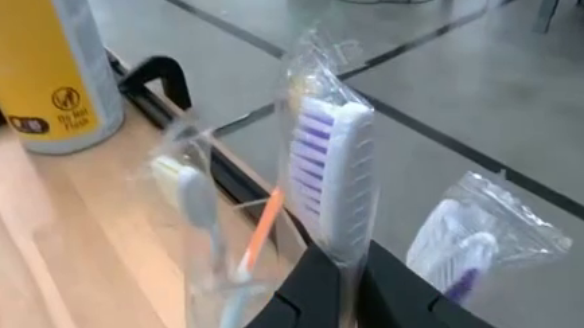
distance between the surface at x=189, y=11 and the surface at x=147, y=14 - 0.9 feet
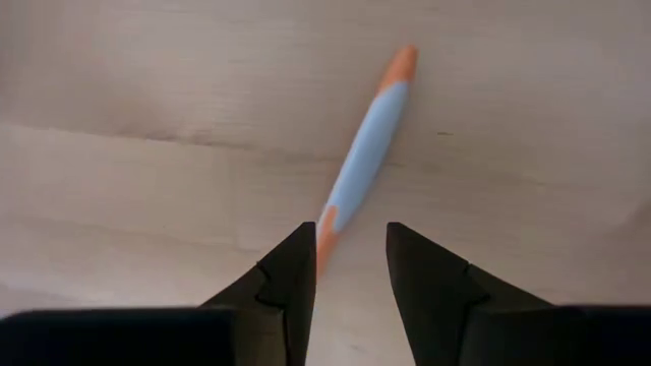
distance between the surface at x=263, y=232 and the surface at x=501, y=59 - 0.4 feet
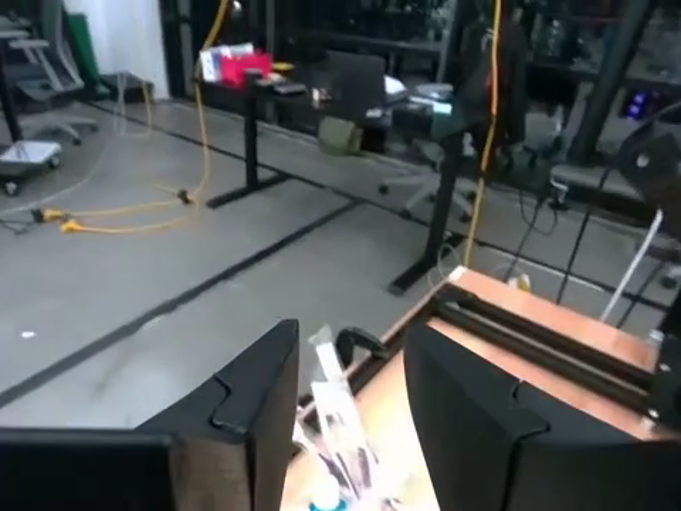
distance between the station at pixel x=339, y=440 and the surface at x=409, y=190 - 10.2 feet
